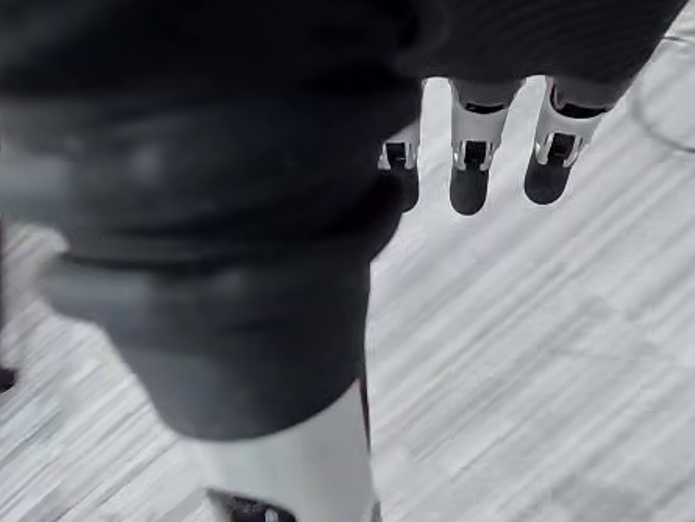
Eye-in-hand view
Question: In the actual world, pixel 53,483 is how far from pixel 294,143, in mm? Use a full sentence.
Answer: Pixel 53,483 and pixel 294,143 are 1126 millimetres apart.

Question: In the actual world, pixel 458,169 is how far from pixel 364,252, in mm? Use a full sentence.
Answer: Pixel 458,169 and pixel 364,252 are 130 millimetres apart.

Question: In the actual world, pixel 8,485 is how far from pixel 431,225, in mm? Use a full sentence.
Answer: Pixel 8,485 and pixel 431,225 are 978 millimetres apart.

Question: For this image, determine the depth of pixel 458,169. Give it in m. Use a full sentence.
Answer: Measured from the camera, pixel 458,169 is 0.187 metres away.

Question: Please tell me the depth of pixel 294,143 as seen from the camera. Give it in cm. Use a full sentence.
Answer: Pixel 294,143 is at a depth of 5.1 centimetres.

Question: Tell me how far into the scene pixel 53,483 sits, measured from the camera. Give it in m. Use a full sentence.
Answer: In camera coordinates, pixel 53,483 has a depth of 0.938 metres.

